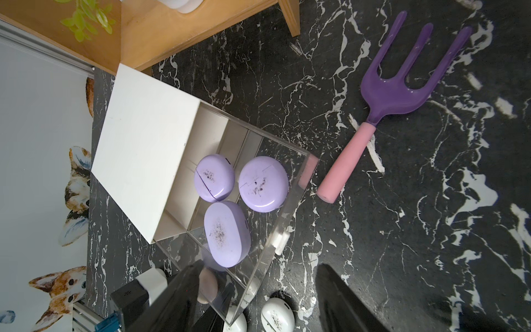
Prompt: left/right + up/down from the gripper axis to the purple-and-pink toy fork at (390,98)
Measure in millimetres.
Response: 155mm right; 58mm up

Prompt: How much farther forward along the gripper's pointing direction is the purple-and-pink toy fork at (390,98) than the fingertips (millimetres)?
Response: 169mm

